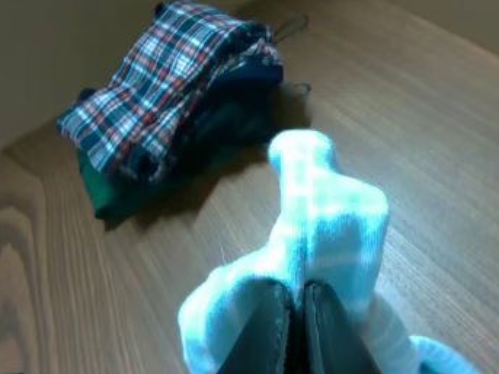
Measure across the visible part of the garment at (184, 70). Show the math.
Physical span ≈ 22.2 cm
Edges: (86, 151), (244, 22)
Span in pixels = √((244 - 86)² + (151 - 22)²) = 204 px
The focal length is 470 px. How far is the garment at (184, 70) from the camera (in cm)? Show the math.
Depth = focal length · physical span / span in pixels = 470 · 22.2 / 204 = 51.1 cm
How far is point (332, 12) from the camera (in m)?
0.727
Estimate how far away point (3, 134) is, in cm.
71.4
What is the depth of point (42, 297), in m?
0.510
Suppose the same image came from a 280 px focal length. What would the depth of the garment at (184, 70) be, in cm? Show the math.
Depth = focal length · physical span / span in pixels = 280 · 22.2 / 204 = 30.5 cm
